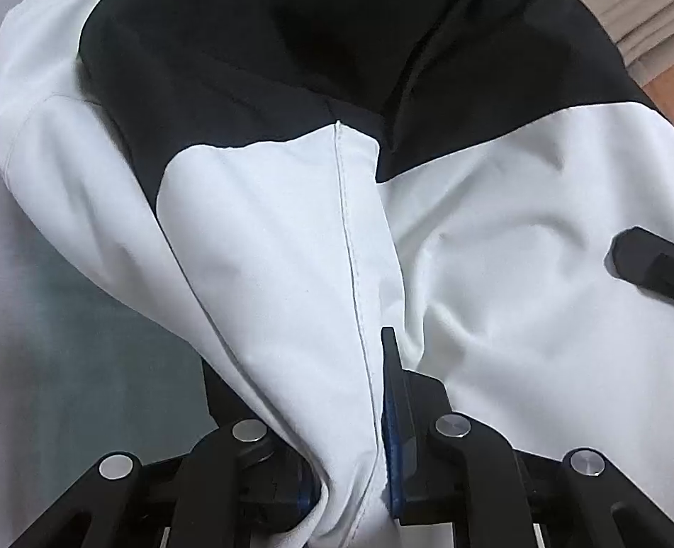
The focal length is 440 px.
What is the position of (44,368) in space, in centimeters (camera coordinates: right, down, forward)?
(-16.8, 5.8, 20.9)

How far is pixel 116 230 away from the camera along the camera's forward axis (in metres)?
0.090

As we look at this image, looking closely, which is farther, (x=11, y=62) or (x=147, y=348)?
(x=147, y=348)

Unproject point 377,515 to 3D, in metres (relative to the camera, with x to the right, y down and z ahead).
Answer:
(0.007, 0.046, 0.074)

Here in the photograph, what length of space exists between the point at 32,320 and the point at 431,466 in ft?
0.800

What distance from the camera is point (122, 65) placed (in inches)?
3.90

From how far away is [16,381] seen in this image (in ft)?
0.644

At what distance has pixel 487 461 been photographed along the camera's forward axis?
64 millimetres

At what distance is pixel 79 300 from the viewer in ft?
0.772

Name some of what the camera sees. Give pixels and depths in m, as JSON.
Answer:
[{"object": "black-and-white jacket", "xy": [496, 217], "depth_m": 0.160}]

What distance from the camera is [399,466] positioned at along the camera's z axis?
0.234 ft

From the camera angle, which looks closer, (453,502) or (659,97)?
(453,502)

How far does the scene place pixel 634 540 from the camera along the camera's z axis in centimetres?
4.5

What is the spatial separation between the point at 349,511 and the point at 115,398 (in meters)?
0.203

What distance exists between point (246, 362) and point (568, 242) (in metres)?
0.133

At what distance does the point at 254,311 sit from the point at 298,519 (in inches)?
1.56

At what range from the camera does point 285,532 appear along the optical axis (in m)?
0.069

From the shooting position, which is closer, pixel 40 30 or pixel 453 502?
pixel 453 502
